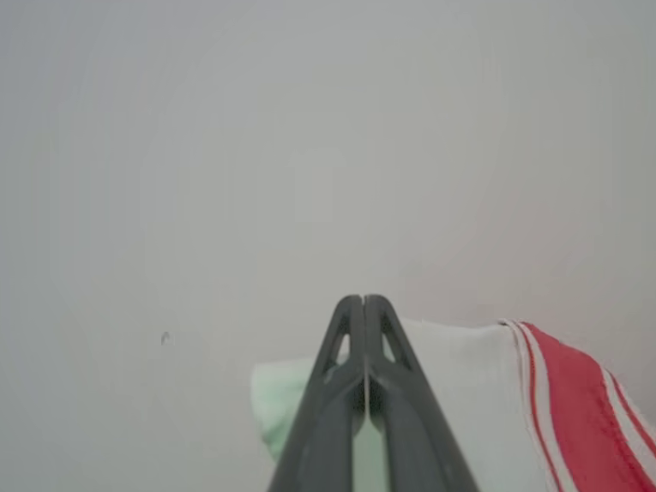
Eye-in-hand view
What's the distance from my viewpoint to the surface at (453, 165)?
Approx. 281 millimeters.

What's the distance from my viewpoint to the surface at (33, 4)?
Approx. 264 millimeters.

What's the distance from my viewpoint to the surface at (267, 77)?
Approx. 273 millimeters.

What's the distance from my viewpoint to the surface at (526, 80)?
Approx. 273 millimeters.

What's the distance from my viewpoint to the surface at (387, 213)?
Approx. 282 millimeters.

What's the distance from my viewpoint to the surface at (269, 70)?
Approx. 273 millimeters.

